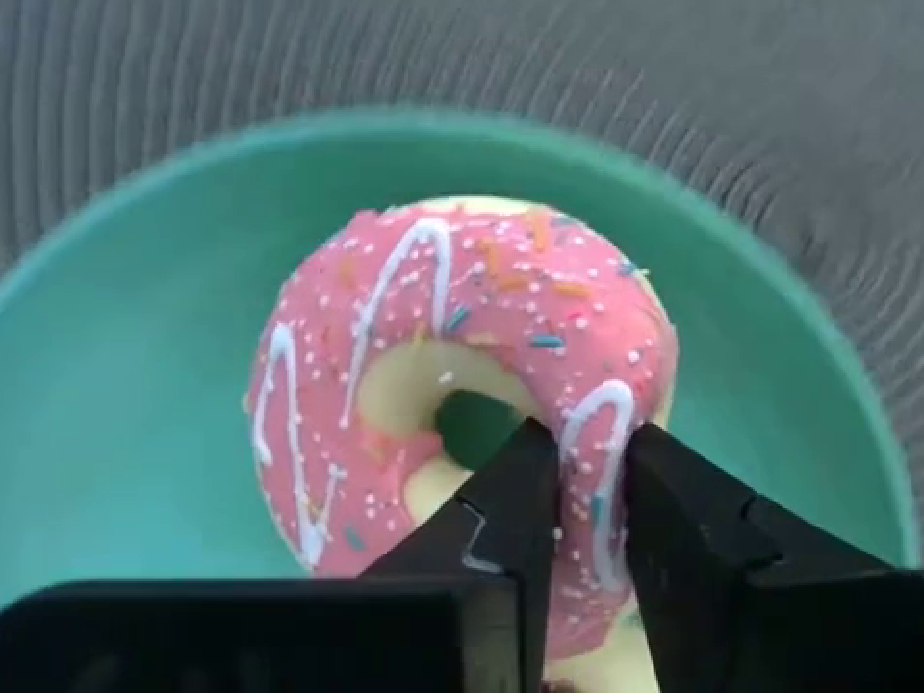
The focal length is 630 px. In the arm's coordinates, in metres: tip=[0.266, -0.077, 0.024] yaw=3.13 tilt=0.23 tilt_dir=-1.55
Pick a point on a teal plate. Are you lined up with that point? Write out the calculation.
Teal plate: pixel (89, 468)
Going straight down, the gripper lands at: (599, 454)
Offset right in the image ≈ -0.111 m
Offset up in the image ≈ -0.012 m
Image right, in the arm's axes = (cos(yaw), sin(yaw)) = (cos(3.13), sin(3.13)) = (-1.000, 0.012)
Image up, in the arm's axes = (-sin(yaw), cos(yaw)) = (-0.012, -1.000)
Move = offset right * image right + offset up * image up = -0.111 * (-1.000, 0.012) + (-0.012) * (-0.012, -1.000) = (0.111, 0.011) m
Goal = tip + move = (0.266, -0.077) + (0.111, 0.011) = (0.377, -0.066) m
Length of the move = sqrt(0.111^2 + 0.011^2) = 0.112 m
Lined up (within 0.02 m)? 0.112 >= 0.02, so no
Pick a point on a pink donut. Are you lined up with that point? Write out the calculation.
Pink donut: pixel (499, 282)
Going straight down, the gripper lands at: (599, 454)
Offset right in the image ≈ -0.017 m
Offset up in the image ≈ 0.030 m
Image right, in the arm's axes = (cos(yaw), sin(yaw)) = (cos(3.13), sin(3.13)) = (-1.000, 0.012)
Image up, in the arm's axes = (-sin(yaw), cos(yaw)) = (-0.012, -1.000)
Move = offset right * image right + offset up * image up = -0.017 * (-1.000, 0.012) + 0.030 * (-0.012, -1.000) = (0.017, -0.030) m
Goal = tip + move = (0.266, -0.077) + (0.017, -0.030) = (0.283, -0.107) m
Length of the move = sqrt(0.017^2 + (-0.030)^2) = 0.034 m
Lined up (within 0.02 m)? 0.034 >= 0.02, so no
